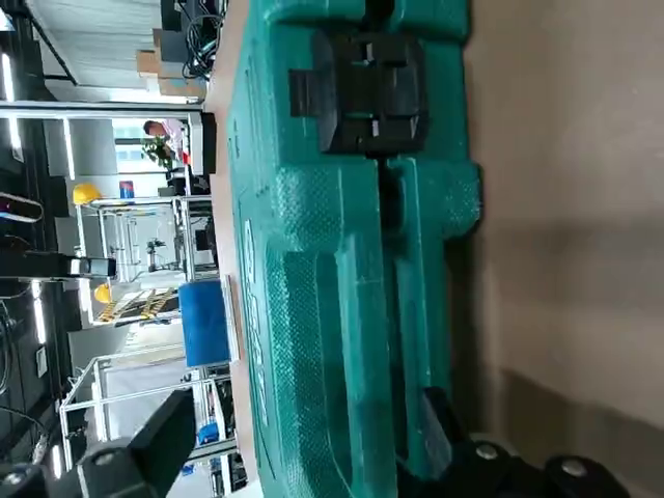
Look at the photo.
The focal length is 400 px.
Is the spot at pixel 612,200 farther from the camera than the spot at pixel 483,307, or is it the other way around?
spot at pixel 483,307
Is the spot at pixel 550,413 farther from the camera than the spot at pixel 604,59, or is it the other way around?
spot at pixel 550,413
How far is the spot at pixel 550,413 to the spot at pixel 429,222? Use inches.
3
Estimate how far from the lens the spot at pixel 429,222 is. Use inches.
6
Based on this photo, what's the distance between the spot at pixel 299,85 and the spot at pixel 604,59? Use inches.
4
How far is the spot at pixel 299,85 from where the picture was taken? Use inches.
6
